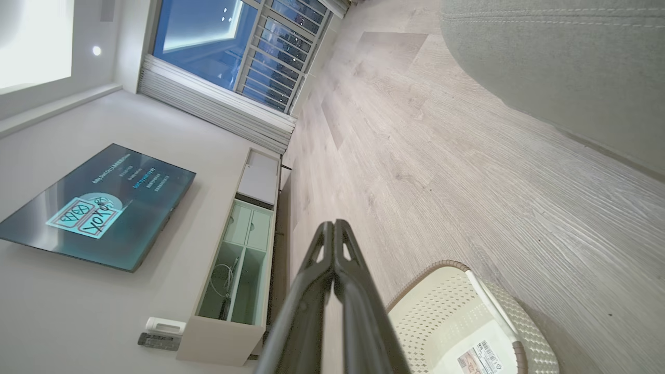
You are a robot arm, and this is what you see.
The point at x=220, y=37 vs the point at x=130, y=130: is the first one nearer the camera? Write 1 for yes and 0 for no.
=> 0
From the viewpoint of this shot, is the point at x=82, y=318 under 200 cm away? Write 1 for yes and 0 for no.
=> 1
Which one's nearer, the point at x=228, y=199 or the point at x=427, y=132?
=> The point at x=427, y=132
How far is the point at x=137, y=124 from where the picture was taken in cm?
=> 280 cm
